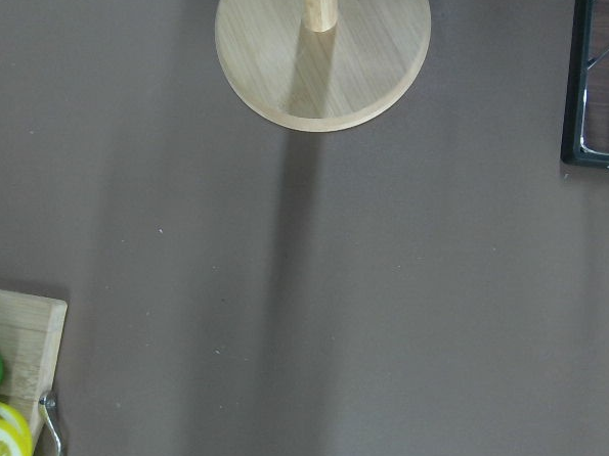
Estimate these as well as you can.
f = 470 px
1. Does the gap between the lens and pixel [204, 41] exceed 780 mm?
a) Yes
b) No
b
2. How far back from the lens is pixel [128, 19]?
a) 1093 mm
b) 517 mm
c) 355 mm
d) 752 mm
c
3. If I'm looking through this camera, how far away is pixel [462, 259]?
a) 546 mm
b) 312 mm
c) 958 mm
b
4. Along the viewing direction, how far away is pixel [205, 416]?
a) 316 mm
b) 148 mm
a
5. Where along the depth axis is pixel [329, 413], counting from the camera?
a) 308 mm
b) 794 mm
c) 495 mm
a
